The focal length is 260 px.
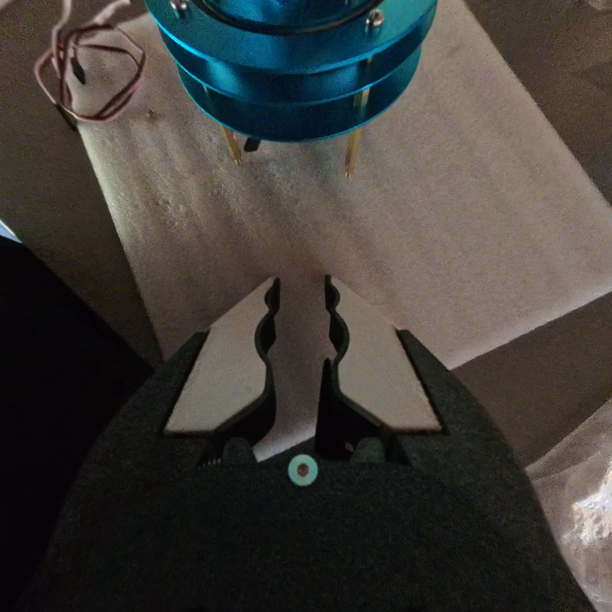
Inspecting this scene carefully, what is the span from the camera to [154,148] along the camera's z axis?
0.570ft

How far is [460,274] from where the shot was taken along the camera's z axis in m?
0.155

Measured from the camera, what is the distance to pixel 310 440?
144 millimetres

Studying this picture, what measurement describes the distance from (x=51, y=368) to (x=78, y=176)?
127mm

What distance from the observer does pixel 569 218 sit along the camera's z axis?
159 millimetres

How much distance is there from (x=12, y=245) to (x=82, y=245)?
1.64 inches

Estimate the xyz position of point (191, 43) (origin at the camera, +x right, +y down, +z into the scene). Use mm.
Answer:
(-39, -89, 87)

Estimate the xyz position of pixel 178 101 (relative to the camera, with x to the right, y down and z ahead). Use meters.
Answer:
(-0.089, -0.142, 0.179)

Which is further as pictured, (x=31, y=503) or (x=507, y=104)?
(x=507, y=104)

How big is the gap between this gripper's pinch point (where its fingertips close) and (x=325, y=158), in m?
0.085

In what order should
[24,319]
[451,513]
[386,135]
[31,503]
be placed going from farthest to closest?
1. [386,135]
2. [24,319]
3. [31,503]
4. [451,513]

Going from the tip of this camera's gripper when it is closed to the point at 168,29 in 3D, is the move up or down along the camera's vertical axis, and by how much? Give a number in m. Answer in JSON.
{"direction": "up", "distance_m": 0.081}

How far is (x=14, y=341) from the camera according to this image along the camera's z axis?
0.131m

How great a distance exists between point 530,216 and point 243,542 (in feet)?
0.698

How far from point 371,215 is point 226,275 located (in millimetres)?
99

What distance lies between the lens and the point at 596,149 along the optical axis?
0.543ft

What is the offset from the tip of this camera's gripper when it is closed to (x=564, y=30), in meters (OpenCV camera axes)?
(0.181, -0.178, 0.027)

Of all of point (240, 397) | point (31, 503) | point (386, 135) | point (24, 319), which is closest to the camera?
point (240, 397)

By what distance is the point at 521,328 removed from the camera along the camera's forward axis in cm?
15.0

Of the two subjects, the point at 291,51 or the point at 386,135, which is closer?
the point at 291,51

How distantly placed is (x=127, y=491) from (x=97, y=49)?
11.27 inches

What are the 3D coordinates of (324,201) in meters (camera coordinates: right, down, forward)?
(0.012, -0.067, 0.165)

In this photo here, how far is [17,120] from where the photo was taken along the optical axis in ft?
0.594

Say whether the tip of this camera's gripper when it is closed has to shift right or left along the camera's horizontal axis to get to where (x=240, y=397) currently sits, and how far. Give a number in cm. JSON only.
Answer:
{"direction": "left", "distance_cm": 1.7}

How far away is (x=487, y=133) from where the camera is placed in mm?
169

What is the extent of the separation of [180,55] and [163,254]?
0.100 m
